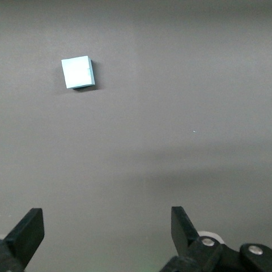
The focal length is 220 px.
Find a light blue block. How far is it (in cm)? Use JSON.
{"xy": [77, 72], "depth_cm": 48.5}
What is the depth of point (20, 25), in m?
0.519
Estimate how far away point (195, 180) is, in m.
0.590
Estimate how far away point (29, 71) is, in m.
0.538
